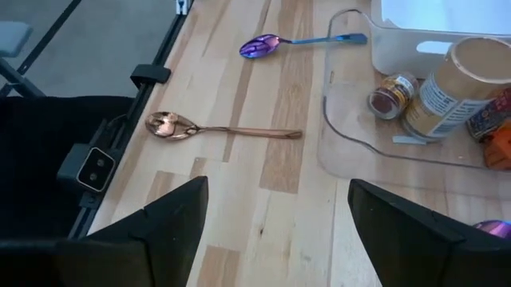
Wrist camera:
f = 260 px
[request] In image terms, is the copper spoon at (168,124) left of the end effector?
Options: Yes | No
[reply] Yes
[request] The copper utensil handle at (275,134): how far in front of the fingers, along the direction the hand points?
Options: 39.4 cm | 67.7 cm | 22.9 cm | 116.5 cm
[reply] 22.9 cm
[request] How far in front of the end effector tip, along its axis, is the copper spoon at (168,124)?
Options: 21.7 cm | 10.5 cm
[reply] 21.7 cm
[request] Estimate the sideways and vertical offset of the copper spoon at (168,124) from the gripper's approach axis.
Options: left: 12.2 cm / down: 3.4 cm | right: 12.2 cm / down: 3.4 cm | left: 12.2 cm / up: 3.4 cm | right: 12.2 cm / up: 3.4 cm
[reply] left: 12.2 cm / down: 3.4 cm
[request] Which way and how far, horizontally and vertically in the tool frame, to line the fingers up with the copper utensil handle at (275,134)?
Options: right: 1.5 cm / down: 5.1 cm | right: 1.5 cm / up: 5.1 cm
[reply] right: 1.5 cm / down: 5.1 cm
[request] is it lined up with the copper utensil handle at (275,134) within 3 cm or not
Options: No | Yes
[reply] No
